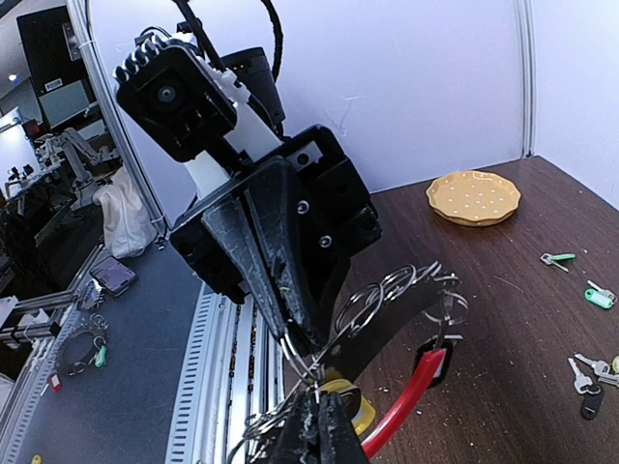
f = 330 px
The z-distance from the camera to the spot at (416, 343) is 0.40 metres.
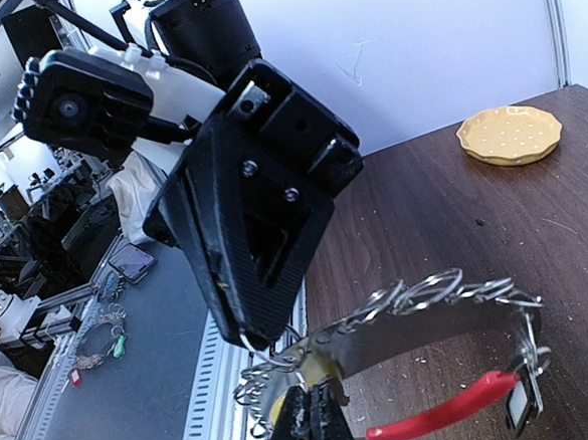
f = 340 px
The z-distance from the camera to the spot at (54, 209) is 3.38 metres.
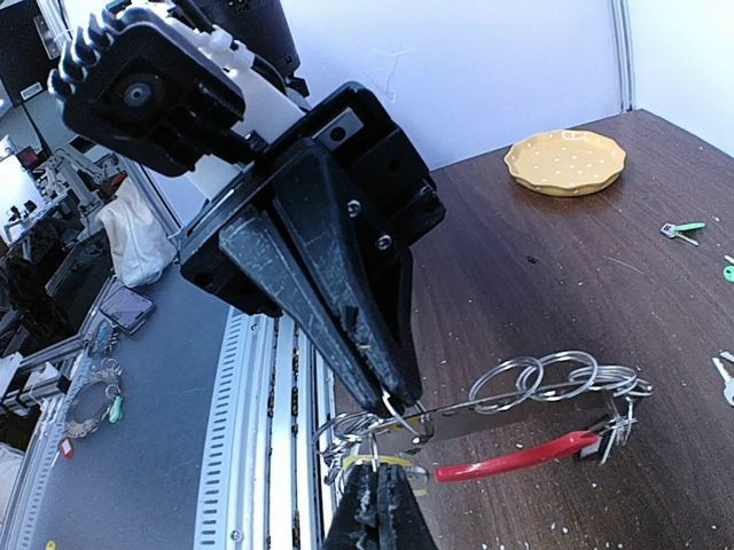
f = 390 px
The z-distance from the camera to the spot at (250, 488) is 0.32 metres.
